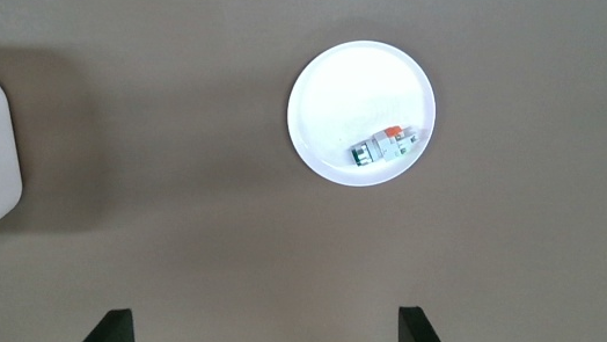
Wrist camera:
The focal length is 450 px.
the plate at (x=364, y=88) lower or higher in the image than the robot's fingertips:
Higher.
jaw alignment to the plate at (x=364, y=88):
Right 10.2 cm and up 9.1 cm.
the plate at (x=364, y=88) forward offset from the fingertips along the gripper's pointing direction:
41.8 cm.
